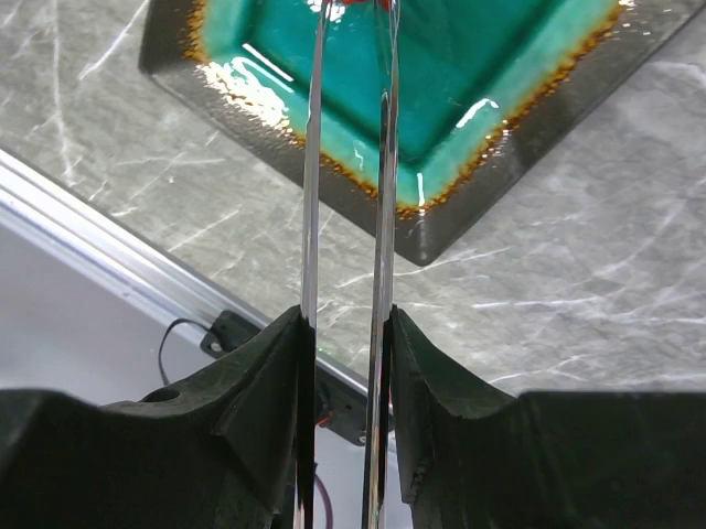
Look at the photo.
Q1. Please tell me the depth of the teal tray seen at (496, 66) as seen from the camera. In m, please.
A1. 0.206 metres

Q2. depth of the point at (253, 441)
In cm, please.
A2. 8.2 centimetres

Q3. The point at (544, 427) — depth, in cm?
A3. 3.2 centimetres

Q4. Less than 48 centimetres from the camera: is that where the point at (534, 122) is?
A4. Yes

